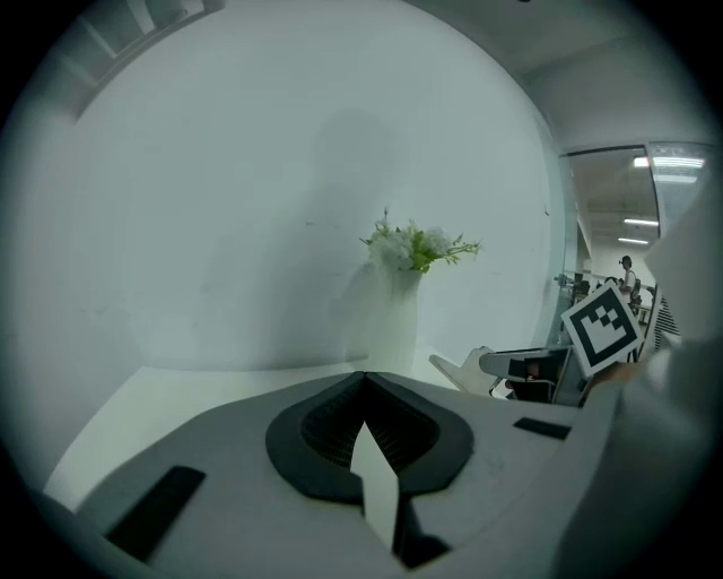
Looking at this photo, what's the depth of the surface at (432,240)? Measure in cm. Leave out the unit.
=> 23.2
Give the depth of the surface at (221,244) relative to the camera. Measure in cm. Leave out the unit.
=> 27.3
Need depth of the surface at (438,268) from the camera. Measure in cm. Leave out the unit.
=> 45.1
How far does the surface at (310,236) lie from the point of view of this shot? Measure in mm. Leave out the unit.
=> 329
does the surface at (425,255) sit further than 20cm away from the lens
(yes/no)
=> yes
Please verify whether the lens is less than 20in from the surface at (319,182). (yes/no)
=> yes
